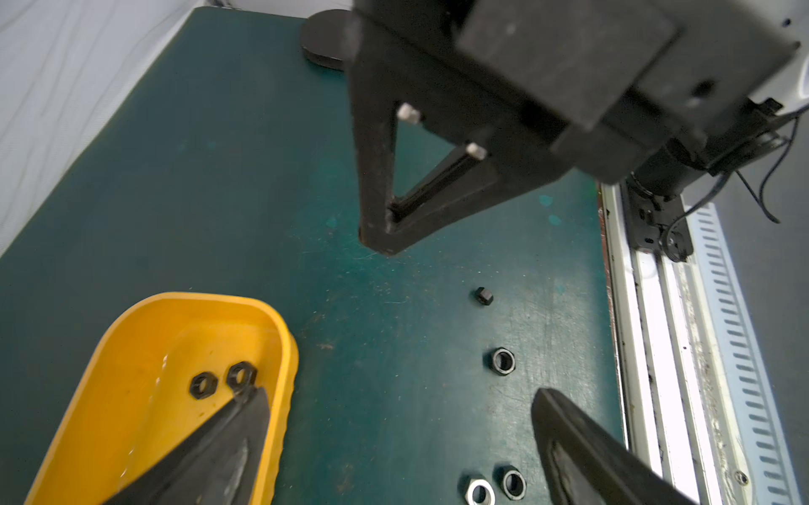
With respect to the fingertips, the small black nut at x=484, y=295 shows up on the right side of the frame.
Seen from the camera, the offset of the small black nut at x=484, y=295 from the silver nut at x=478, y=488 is 21 millimeters right, 153 millimeters up and 54 millimeters forward.
